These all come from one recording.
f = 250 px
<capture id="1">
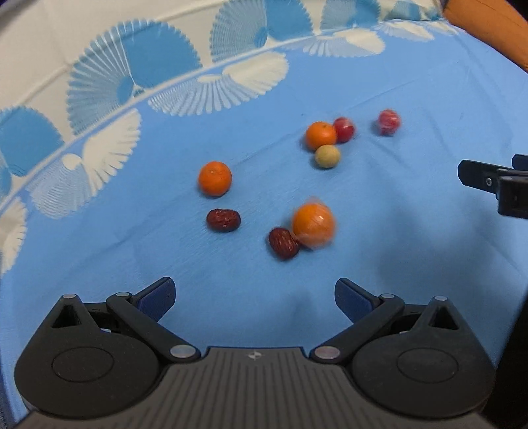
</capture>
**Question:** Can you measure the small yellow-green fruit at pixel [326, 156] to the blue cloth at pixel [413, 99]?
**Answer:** 21.8 cm.

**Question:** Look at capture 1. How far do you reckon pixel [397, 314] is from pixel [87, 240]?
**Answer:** 33.5 cm.

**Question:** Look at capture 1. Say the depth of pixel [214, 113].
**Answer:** 34.2 cm.

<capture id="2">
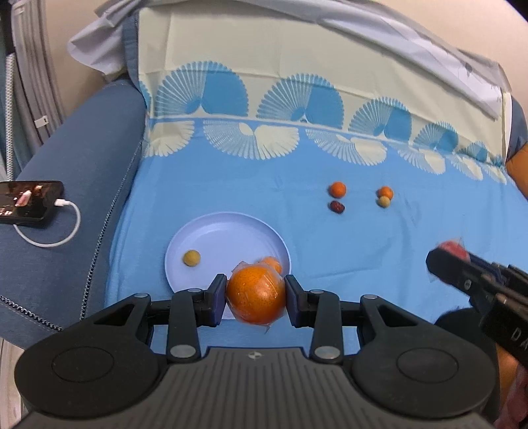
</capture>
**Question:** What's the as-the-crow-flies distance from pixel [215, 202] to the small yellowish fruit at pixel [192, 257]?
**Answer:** 15.1 cm.

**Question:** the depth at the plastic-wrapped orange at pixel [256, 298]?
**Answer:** 12.2 cm.

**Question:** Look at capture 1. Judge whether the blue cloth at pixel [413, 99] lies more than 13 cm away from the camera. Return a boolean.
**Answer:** True

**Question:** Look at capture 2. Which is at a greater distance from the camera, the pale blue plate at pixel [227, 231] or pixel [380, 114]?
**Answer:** Pixel [380, 114].

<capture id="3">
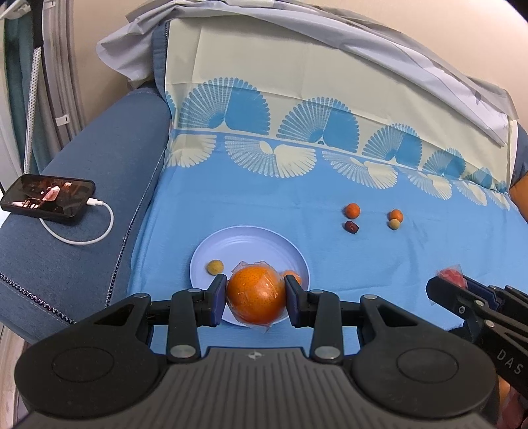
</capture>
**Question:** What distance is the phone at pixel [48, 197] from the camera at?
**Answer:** 24.4 cm.

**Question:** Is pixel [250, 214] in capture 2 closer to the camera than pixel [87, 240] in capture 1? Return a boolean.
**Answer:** False

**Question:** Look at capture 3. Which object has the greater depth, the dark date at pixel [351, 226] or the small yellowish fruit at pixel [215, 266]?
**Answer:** The dark date.

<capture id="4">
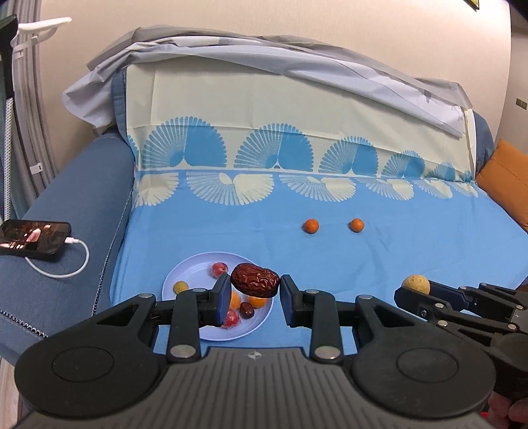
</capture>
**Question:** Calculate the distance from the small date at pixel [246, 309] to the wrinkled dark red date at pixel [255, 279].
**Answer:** 28.3 cm.

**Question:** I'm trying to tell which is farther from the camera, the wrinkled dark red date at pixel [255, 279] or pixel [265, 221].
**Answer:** Pixel [265, 221].

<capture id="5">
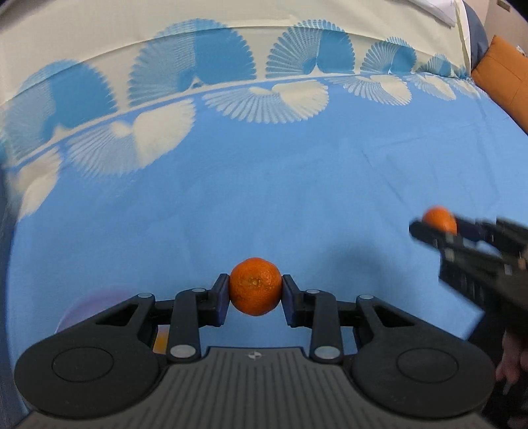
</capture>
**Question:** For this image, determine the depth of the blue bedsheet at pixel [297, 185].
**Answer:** 33.9 cm.

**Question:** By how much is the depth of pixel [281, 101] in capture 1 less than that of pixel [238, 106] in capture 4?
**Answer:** 36.4 cm.

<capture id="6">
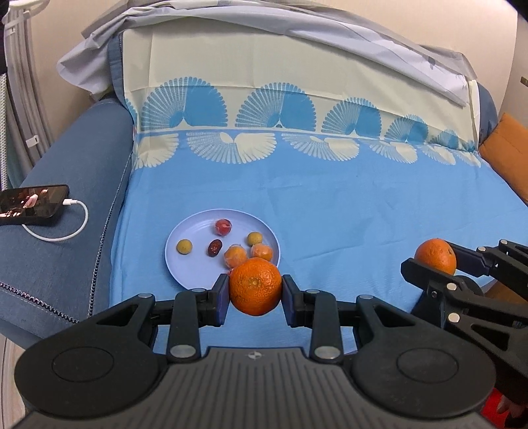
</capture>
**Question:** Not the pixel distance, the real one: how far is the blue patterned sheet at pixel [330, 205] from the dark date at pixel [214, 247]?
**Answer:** 29.5 cm.

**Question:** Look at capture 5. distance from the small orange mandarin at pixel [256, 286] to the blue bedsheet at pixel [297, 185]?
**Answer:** 23.3 cm.

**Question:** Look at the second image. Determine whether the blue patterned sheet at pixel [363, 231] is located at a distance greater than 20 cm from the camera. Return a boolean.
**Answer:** True

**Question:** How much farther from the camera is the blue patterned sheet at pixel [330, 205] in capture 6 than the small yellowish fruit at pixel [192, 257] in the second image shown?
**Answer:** 18.2 cm.

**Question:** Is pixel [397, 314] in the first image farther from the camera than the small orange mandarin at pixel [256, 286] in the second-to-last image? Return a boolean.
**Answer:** False

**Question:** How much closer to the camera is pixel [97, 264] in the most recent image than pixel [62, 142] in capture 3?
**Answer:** 30.2 cm.

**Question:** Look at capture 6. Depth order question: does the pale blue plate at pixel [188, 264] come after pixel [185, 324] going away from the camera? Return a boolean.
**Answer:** True

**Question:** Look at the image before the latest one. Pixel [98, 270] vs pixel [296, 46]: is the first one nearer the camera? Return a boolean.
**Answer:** True

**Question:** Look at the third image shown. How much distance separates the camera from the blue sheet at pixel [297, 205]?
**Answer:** 56.7 cm.

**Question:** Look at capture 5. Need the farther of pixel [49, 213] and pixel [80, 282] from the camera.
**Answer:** Pixel [49, 213].

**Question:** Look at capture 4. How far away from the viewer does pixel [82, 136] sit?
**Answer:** 78.1 cm.

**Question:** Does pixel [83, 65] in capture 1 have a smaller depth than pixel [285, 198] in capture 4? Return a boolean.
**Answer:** True

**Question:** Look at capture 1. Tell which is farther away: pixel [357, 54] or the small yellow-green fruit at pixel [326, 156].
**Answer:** Pixel [357, 54].

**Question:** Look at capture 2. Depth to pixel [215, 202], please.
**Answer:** 49.5 cm.

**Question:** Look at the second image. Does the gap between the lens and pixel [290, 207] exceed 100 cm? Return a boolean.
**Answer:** False

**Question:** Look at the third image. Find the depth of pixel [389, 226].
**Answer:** 55.0 cm.

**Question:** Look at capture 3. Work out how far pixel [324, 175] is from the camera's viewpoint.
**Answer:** 66.2 cm.

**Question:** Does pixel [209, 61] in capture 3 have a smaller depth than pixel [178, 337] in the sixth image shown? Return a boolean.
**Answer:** False

